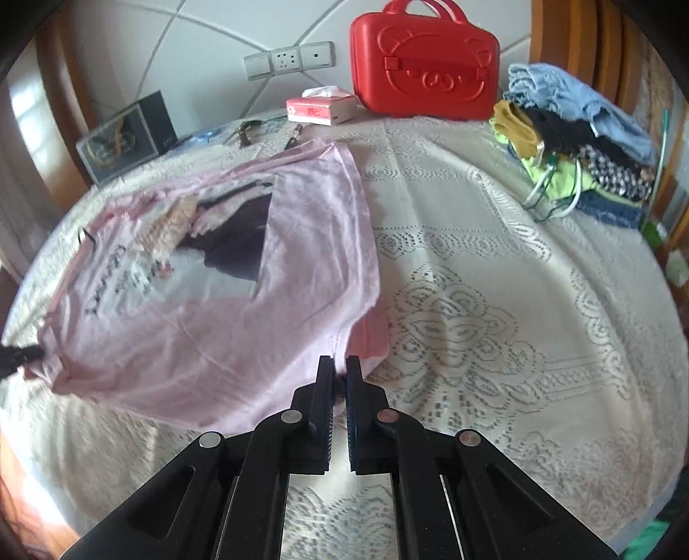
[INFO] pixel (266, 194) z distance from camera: 294 millimetres
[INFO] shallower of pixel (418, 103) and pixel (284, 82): pixel (418, 103)
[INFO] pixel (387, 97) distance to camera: 392 millimetres
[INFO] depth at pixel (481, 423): 139 millimetres
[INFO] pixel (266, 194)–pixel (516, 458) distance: 349 millimetres
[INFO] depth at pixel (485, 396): 149 millimetres
